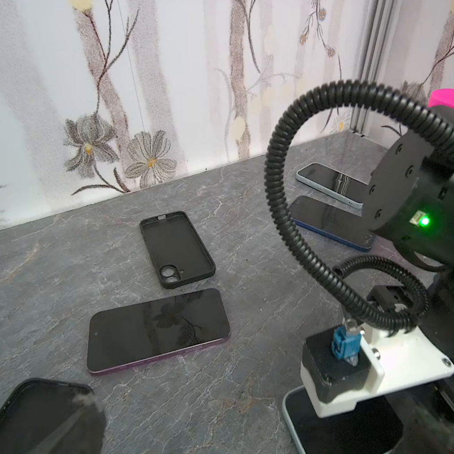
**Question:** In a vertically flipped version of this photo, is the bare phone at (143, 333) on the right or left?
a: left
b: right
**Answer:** a: left

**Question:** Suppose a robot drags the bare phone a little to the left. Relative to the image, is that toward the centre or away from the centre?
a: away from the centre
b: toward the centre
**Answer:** a: away from the centre

